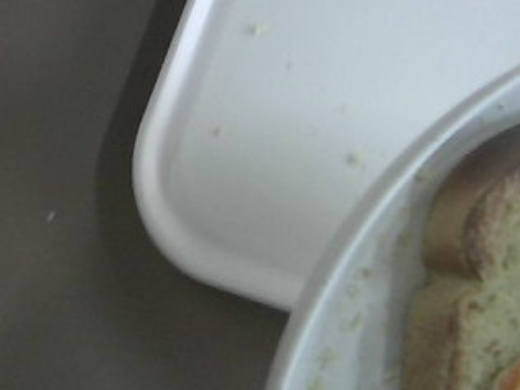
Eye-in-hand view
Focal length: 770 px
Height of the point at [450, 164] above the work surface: 9 centimetres
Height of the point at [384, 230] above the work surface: 8 centimetres
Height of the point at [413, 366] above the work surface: 8 centimetres
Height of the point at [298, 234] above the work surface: 0 centimetres
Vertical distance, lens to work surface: 23 centimetres
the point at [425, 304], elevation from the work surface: 8 centimetres
